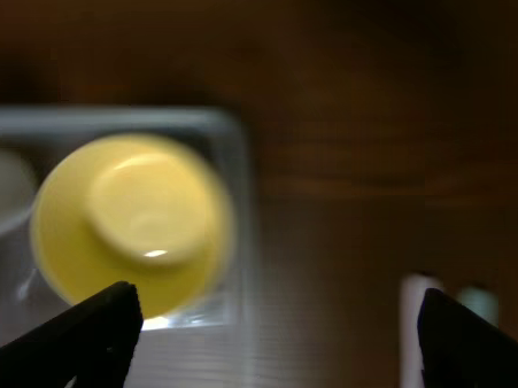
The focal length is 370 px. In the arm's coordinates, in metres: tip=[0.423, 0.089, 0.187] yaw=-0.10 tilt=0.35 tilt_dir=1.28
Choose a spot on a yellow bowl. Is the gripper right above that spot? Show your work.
Yellow bowl: pixel (133, 179)
Going straight down, the gripper lands at: (258, 201)
Gap right in the image ≈ -0.089 m
Gap up in the image ≈ 0.020 m
Image right, in the arm's axes = (cos(yaw), sin(yaw)) = (cos(-0.10), sin(-0.10)) = (0.995, -0.100)
Image up, in the arm's axes = (-sin(yaw), cos(yaw)) = (0.100, 0.995)
Move = gap right · image right + gap up · image up = -0.089 · (0.995, -0.100) + 0.020 · (0.100, 0.995) = (-0.087, 0.029) m
New position = tip + move = (0.423, 0.089) + (-0.087, 0.029) = (0.336, 0.118) m
Distance to move = √((-0.087)² + 0.029²) = 0.092 m
Lined up (within 0.02 m)? 0.092 ≥ 0.02, so no
